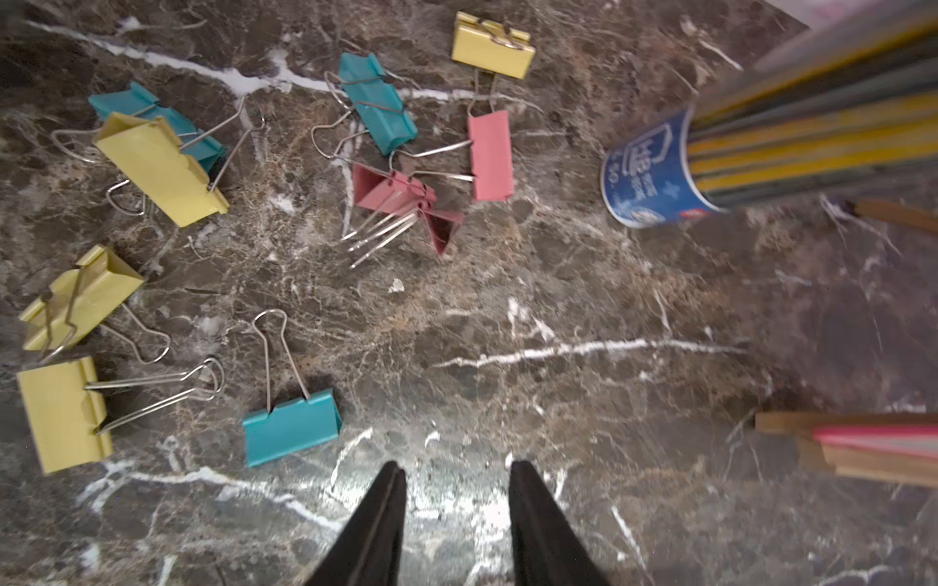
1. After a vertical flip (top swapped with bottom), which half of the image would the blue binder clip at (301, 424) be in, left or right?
Left
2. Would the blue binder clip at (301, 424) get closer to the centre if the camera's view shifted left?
Yes
